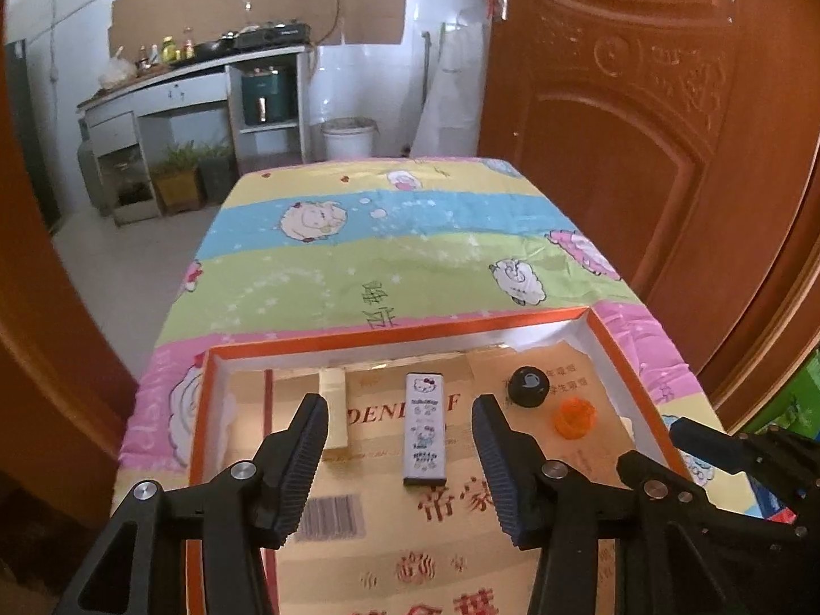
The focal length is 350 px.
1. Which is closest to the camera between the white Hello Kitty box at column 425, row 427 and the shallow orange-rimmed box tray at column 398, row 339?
the white Hello Kitty box
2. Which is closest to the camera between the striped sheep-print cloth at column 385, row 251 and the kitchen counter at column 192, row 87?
the striped sheep-print cloth
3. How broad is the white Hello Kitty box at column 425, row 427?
roughly 2.5 cm
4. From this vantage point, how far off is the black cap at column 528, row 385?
roughly 23.0 cm
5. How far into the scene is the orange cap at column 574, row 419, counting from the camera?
roughly 21.0 cm
